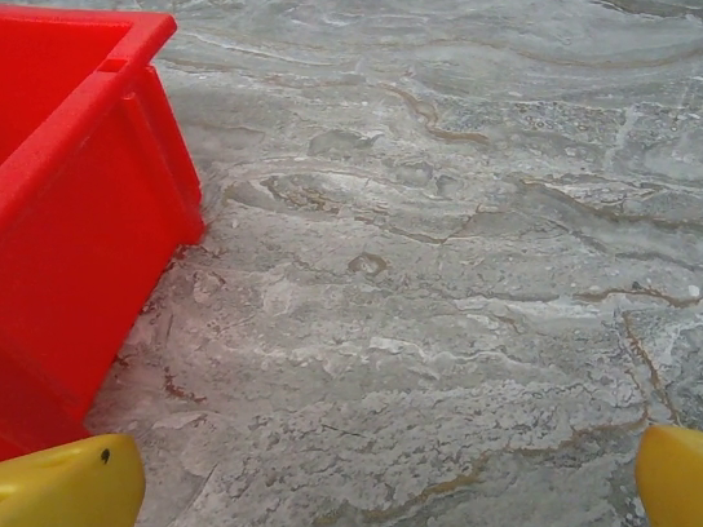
To be aimed dead at the red tray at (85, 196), I should move in my camera view up.
Counting only the direction the gripper points, the red tray is ahead of the jaw tips by 7.1 centimeters.
In this image, the red tray sits on the gripper's left.
